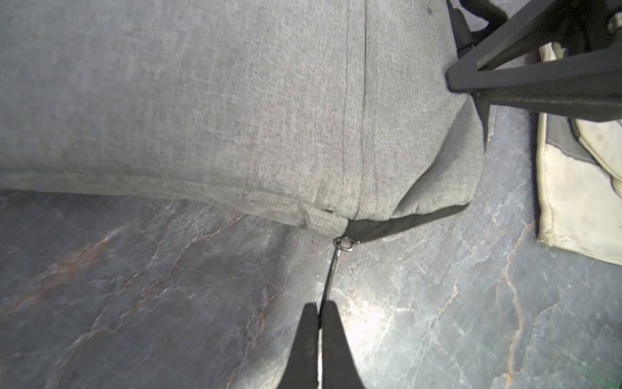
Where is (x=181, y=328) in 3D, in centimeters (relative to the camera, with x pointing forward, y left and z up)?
(11.3, 6.7, -6.7)

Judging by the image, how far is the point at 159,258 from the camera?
116 millimetres

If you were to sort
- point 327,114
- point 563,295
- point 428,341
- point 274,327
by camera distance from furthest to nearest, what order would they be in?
1. point 563,295
2. point 428,341
3. point 274,327
4. point 327,114

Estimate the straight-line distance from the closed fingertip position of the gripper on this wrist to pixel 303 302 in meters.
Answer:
0.037

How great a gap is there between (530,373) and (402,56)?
0.746 feet

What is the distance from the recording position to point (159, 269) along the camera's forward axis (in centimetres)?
11.5

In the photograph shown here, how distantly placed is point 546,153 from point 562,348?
0.506 ft

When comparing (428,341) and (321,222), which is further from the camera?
(428,341)

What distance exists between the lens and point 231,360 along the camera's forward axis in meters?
0.115

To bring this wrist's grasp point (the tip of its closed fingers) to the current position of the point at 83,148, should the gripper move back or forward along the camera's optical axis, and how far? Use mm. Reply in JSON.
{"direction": "back", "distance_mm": 18}

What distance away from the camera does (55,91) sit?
0.077 m

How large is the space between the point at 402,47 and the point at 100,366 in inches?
8.35

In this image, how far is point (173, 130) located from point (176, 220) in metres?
0.060

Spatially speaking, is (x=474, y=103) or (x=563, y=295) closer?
(x=474, y=103)

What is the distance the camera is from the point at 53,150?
76 millimetres

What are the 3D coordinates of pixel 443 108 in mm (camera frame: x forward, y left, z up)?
(123, -74, 44)

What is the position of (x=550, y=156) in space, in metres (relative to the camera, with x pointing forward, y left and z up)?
(0.204, -0.226, 0.031)

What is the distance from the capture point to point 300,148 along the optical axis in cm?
9.1

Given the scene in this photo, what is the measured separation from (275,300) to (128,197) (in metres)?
0.097

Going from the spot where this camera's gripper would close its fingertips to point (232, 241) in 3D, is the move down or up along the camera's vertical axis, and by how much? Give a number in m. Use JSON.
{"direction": "up", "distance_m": 0.023}

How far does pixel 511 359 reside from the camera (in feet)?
0.517

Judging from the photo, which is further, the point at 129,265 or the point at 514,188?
the point at 514,188

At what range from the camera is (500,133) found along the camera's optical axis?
0.202 m

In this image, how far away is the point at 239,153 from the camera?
8.4cm

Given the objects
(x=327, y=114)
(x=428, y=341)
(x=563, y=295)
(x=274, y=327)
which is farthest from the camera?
(x=563, y=295)

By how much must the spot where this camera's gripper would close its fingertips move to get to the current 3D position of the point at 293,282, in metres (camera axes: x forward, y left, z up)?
(0.035, 0.011, -0.001)

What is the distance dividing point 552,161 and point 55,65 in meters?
0.342
